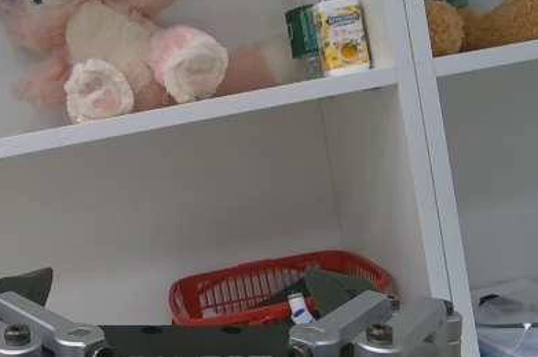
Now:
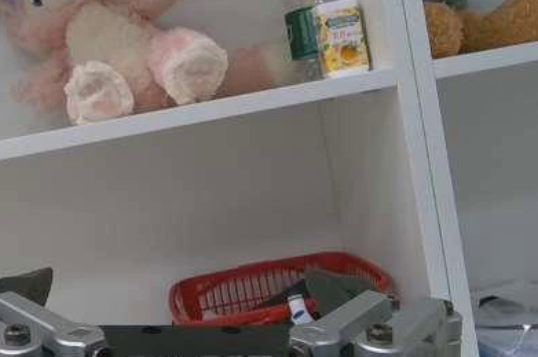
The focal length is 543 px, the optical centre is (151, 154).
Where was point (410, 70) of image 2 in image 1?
[411, 69]
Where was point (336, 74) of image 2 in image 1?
[336, 73]
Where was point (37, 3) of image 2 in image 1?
[37, 1]
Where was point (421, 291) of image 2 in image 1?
[422, 291]
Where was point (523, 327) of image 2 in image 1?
[523, 326]
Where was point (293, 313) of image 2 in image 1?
[294, 312]
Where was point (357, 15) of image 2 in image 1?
[357, 13]
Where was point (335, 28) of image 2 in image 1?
[335, 26]
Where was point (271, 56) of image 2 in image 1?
[272, 55]
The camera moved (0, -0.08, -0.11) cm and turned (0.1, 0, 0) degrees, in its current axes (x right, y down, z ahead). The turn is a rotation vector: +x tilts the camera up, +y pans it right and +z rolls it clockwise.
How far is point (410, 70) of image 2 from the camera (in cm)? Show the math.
Match in image 1: (411, 69)
Lens distortion: small
Without the rotation = (411, 69) rotated by (-0.1, 0, 0) degrees = (411, 70)
Shift in x = 411 - 410 = 1 px, too small to triangulate
Depth ~ 51.7 cm
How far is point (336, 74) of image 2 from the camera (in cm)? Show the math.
Match in image 1: (336, 73)
Lens distortion: small
Without the rotation = (336, 73) rotated by (-0.1, 0, 0) degrees = (336, 74)
Shift in x = 336 - 336 = 0 px, too small to triangulate
Depth ~ 56.4 cm
